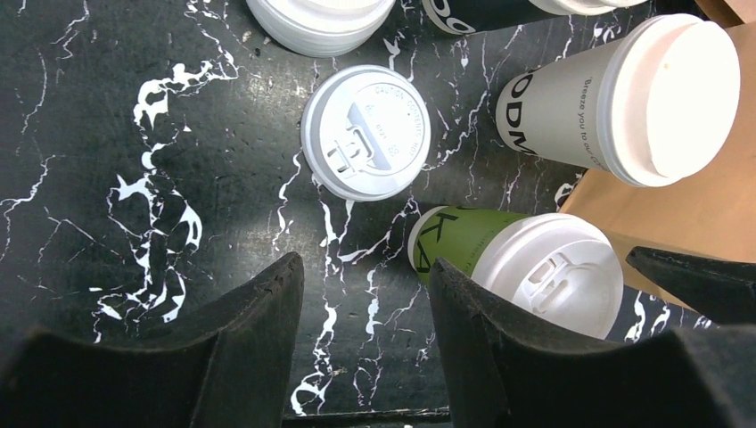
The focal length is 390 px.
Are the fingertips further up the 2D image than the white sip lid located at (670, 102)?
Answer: No
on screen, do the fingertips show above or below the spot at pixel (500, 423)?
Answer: Above
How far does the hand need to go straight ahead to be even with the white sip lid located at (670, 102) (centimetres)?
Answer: 8.5 centimetres
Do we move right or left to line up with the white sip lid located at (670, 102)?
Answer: Right
